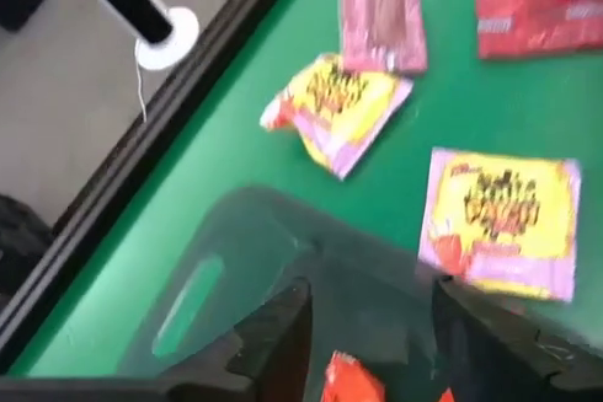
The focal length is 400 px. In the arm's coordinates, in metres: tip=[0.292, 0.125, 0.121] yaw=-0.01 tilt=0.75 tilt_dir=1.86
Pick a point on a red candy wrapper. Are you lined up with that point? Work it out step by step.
Red candy wrapper: at (526, 26)
Spot straight below the gripper: (415, 335)
Offset right in the image ≈ 0.086 m
Offset up in the image ≈ 0.192 m
Image right, in the arm's axes = (cos(yaw), sin(yaw)) = (cos(-0.01), sin(-0.01)) = (1.000, -0.010)
Image up, in the arm's axes = (-sin(yaw), cos(yaw)) = (0.010, 1.000)
Move = offset right × image right + offset up × image up = 0.086 × (1.000, -0.010) + 0.192 × (0.010, 1.000) = (0.088, 0.191) m
Target = tip + move = (0.292, 0.125) + (0.088, 0.191) = (0.380, 0.316) m
Distance to move = √(0.088² + 0.191²) = 0.210 m
Lined up (within 0.02 m)? 0.210 ≥ 0.02, so no
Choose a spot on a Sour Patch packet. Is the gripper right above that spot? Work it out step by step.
Sour Patch packet: at (499, 229)
Spot straight below the gripper: (415, 335)
Offset right in the image ≈ 0.050 m
Offset up in the image ≈ 0.056 m
Image right, in the arm's axes = (cos(yaw), sin(yaw)) = (cos(-0.01), sin(-0.01)) = (1.000, -0.010)
Image up, in the arm's axes = (-sin(yaw), cos(yaw)) = (0.010, 1.000)
Move = offset right × image right + offset up × image up = 0.050 × (1.000, -0.010) + 0.056 × (0.010, 1.000) = (0.051, 0.056) m
Target = tip + move = (0.292, 0.125) + (0.051, 0.056) = (0.343, 0.181) m
Distance to move = √(0.051² + 0.056²) = 0.076 m
Lined up (within 0.02 m)? 0.076 ≥ 0.02, so no
